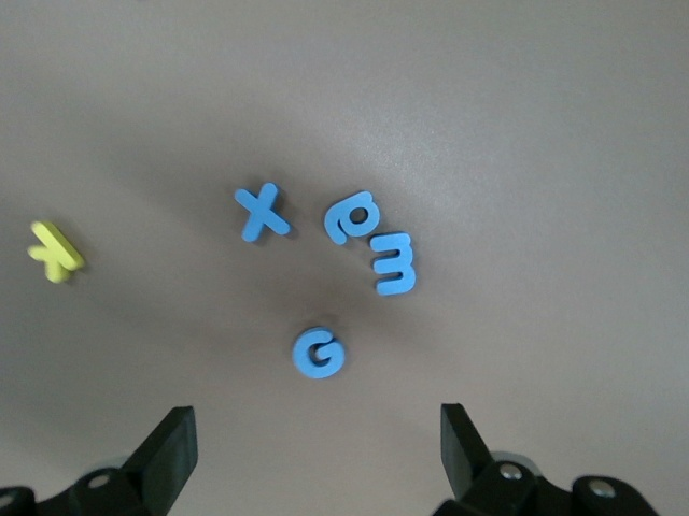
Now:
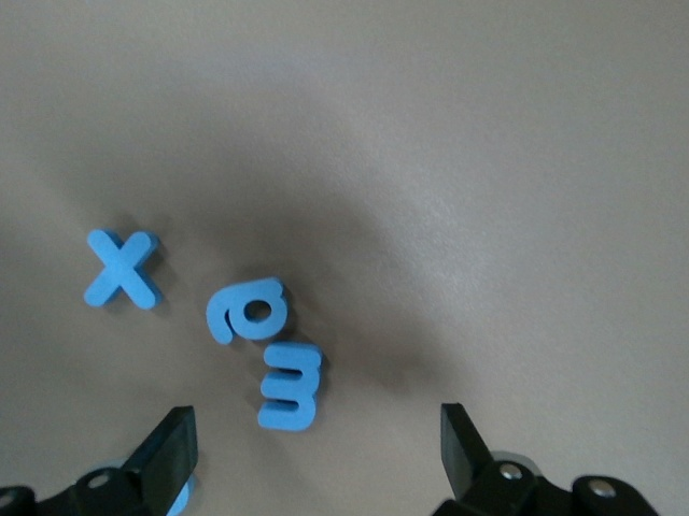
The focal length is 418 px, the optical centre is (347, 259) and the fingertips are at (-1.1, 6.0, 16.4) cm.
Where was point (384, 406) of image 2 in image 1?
[459, 272]
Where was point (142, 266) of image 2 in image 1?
[275, 206]
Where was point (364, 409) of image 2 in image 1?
[447, 271]
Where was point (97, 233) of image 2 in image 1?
[239, 191]
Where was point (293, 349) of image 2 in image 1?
[389, 236]
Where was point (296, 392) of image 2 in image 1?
[399, 265]
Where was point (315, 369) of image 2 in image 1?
[408, 245]
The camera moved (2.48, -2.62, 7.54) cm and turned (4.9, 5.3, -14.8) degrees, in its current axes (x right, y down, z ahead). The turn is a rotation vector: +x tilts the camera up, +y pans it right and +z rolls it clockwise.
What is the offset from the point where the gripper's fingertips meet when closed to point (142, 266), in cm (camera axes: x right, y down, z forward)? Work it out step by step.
In image 1: (275, 206)
Lens distortion: small
Without the rotation = (275, 206) rotated by (-4.9, -5.3, 14.8) degrees = (247, 219)
Shift in x = 247 - 142 = 105 px
Pixels from centre = 247 - 347 = -100 px
Depth = (focal length · move right - pixels from centre · move ahead) / shift = (418 · 2.48 - (-100) · 7.54) / 105 = (1036.64 - (-754)) / 105 = 1790.64 / 105 = 17.1 cm
Right of the camera = (x - centre x) · depth / focal length = (142 - 347) · 17.1 / 418 = -8.4 cm
Down from the camera = (y - centre y) · depth / focal length = (266 - 259) · 17.1 / 418 = 0.3 cm
From the fingertips = (right, down, depth) - fingertips = (-8.4, 0.3, 17.1) - (-1.1, 6.0, 16.4) = (-7.3, -5.7, 0.7) cm
Between the fingers? no
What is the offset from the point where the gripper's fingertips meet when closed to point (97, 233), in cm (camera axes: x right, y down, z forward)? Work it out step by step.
In image 1: (239, 191)
Lens distortion: small
Without the rotation = (239, 191) rotated by (-4.9, -5.3, 14.8) degrees = (216, 195)
Shift in x = 216 - 97 = 119 px
Pixels from centre = 216 - 347 = -131 px
Depth = (focal length · move right - pixels from centre · move ahead) / shift = (418 · 2.48 - (-131) · 7.54) / 119 = (1036.64 - (-987.74)) / 119 = 2024.38 / 119 = 17.0 cm
Right of the camera = (x - centre x) · depth / focal length = (97 - 347) · 17.0 / 418 = -10.2 cm
Down from the camera = (y - centre y) · depth / focal length = (233 - 259) · 17.0 / 418 = -1.1 cm
From the fingertips = (right, down, depth) - fingertips = (-10.2, -1.1, 17.0) - (-1.1, 6.0, 16.4) = (-9.1, -7.1, 0.6) cm
Between the fingers? no
